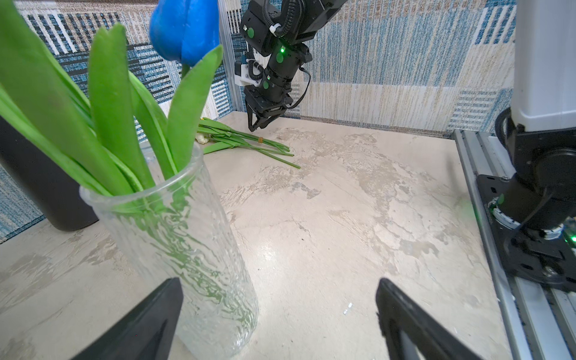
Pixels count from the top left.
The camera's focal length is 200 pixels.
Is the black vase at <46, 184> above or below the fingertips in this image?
Above.
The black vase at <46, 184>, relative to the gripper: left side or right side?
Left.
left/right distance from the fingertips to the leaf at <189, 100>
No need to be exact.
Left: 0.05 meters.
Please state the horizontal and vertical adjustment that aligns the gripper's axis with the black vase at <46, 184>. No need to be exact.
Left: 0.36 meters and down: 0.07 meters.
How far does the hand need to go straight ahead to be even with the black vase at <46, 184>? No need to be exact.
0.22 meters.
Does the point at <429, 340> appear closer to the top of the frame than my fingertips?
No.
